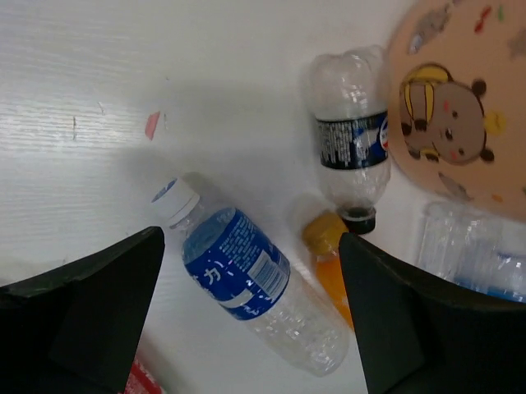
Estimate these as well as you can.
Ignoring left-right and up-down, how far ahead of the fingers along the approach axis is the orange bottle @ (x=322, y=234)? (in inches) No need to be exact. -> 3 in
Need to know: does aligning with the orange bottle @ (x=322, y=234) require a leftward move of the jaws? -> Nope
